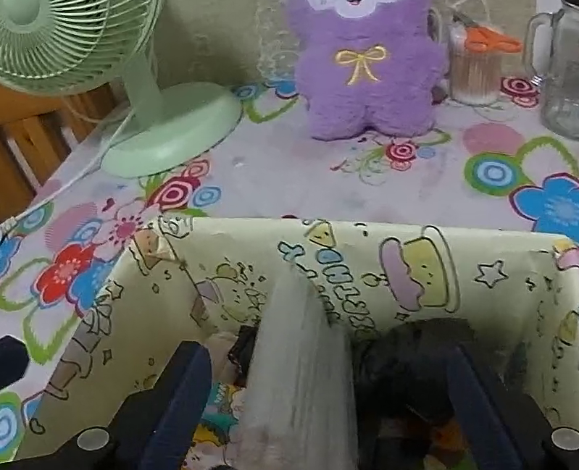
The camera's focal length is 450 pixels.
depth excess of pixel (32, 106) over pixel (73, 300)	271 millimeters.
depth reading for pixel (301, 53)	390 millimeters.
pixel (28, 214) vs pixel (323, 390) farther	Pixel (28, 214).
